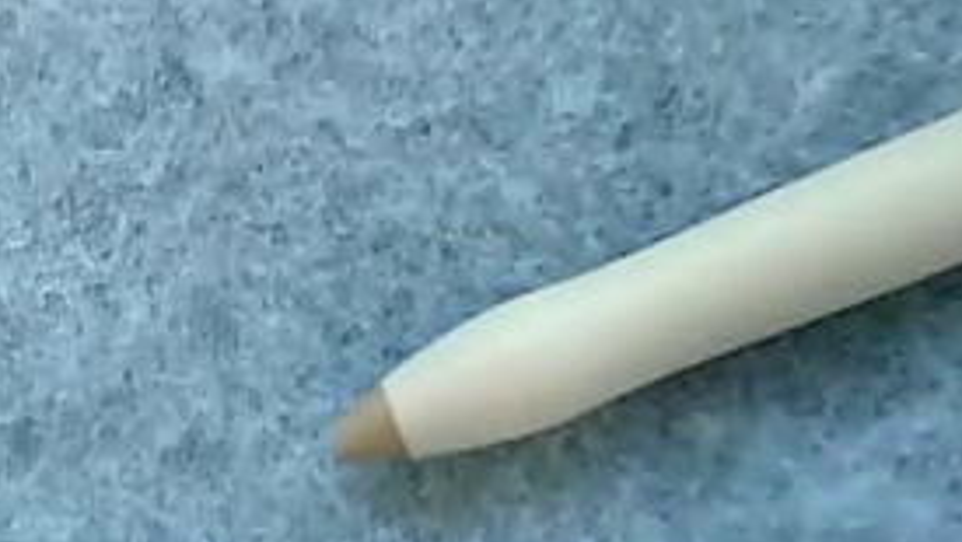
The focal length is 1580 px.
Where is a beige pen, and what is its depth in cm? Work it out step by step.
Location: (858, 236)
Edge pixels: (846, 161), (898, 287)
Size in pixels = √((898 - 846)² + (287 - 161)²) = 136 px
Actual size ≈ 1.3 cm
Depth = focal length · actual size / size in pixels = 1580 · 1.3 / 136 = 15.1 cm
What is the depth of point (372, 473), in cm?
16.4
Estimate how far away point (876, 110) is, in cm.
15.9
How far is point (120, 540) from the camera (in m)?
0.17
